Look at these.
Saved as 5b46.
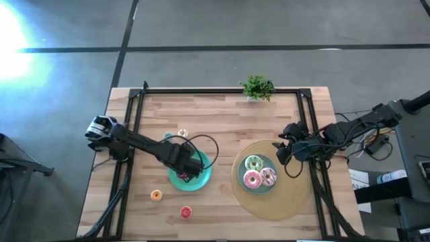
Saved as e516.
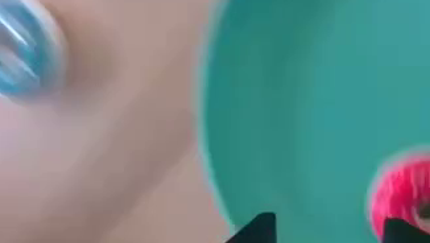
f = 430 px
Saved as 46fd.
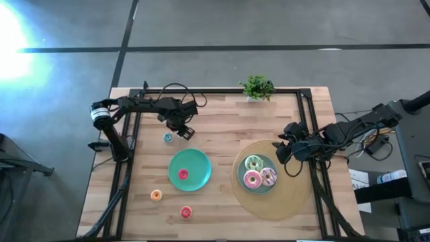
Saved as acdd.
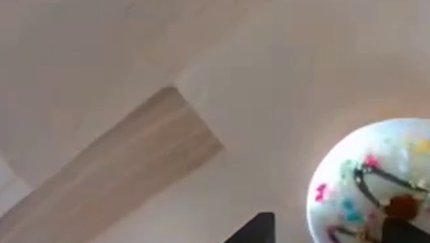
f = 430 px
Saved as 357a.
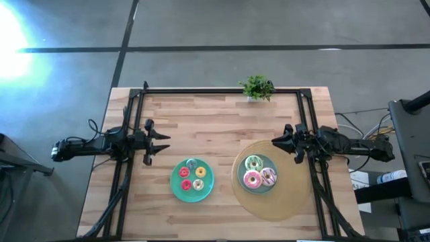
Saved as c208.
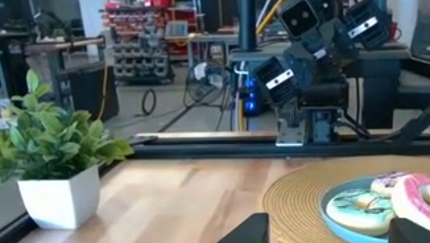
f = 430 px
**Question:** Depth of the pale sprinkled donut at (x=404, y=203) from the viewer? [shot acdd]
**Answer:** Around 10.1 centimetres

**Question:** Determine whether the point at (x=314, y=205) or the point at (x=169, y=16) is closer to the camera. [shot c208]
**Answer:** The point at (x=314, y=205)

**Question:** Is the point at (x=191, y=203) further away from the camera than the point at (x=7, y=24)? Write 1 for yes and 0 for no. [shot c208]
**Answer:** 0

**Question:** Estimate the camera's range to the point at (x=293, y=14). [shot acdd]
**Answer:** Around 11.8 centimetres

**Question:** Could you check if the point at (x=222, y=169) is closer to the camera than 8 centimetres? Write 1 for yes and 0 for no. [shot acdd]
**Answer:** 0

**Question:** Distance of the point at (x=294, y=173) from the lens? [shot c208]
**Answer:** Around 52.0 centimetres

